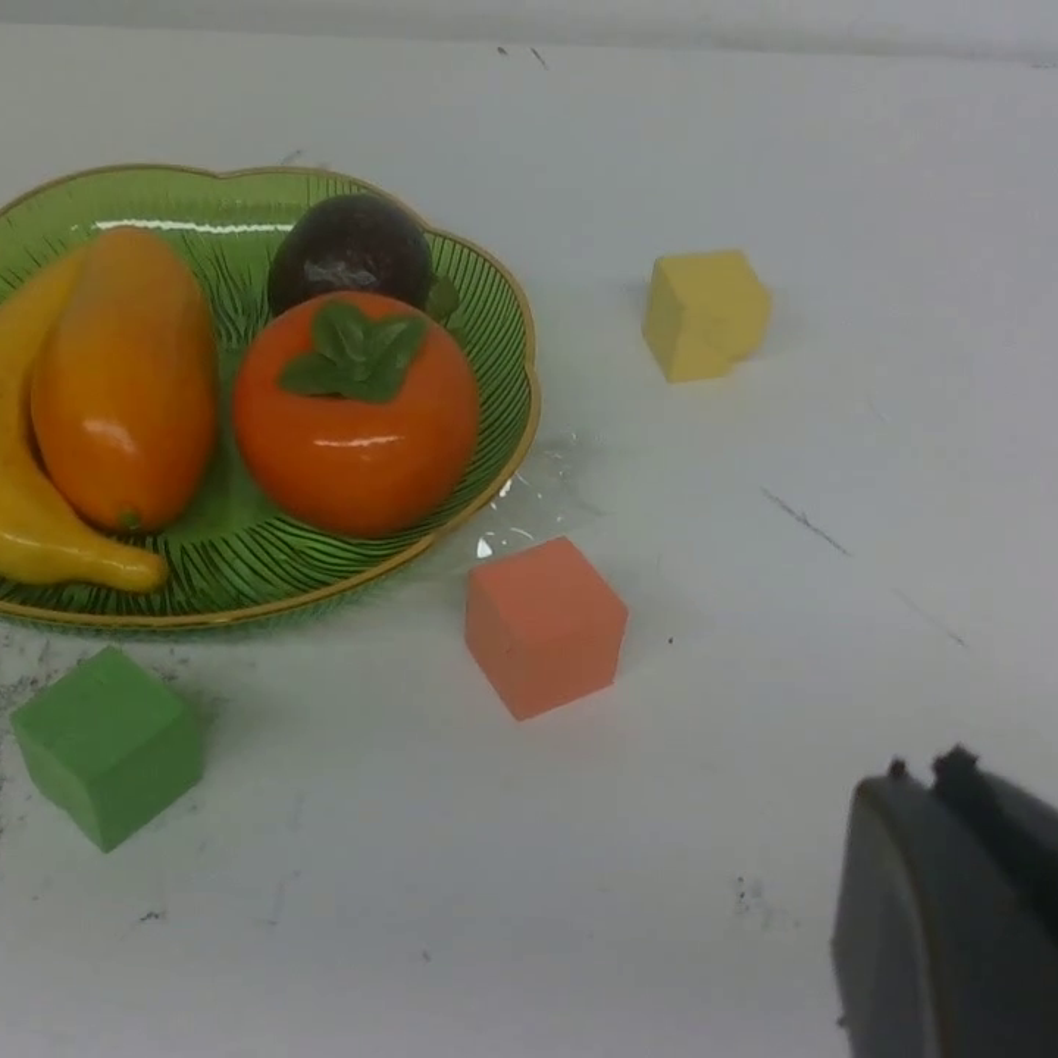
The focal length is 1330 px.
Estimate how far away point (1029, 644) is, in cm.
43.9
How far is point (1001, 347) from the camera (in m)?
0.55
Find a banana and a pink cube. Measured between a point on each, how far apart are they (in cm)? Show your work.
Banana: pixel (19, 526), depth ≈ 42.4 cm
Pink cube: pixel (548, 614), depth ≈ 39.6 cm
Gap in the image plane ≈ 16.7 cm
Depth gap = 42.4 - 39.6 = 2.8 cm
Total distance = √(gap in the image plane² + depth gap²) = √(16.7² + 2.8²) = 16.9 cm
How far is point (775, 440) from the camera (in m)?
0.51
